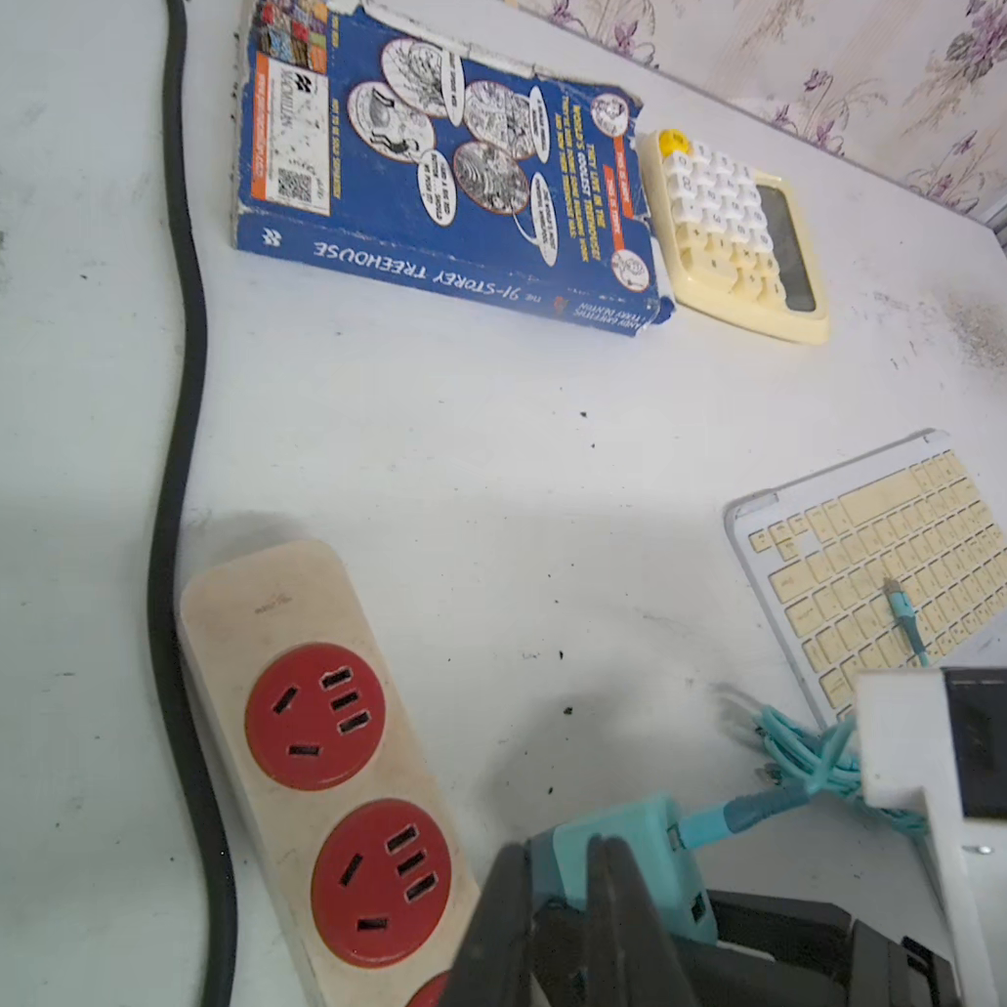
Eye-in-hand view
Q1. Is the right half of the image free of the beige power strip at <348, 815>?
A1. yes

Q2. Trimming one side off the image so that the beige power strip at <348, 815> stays in, which side goes, the right or left?
A2. right

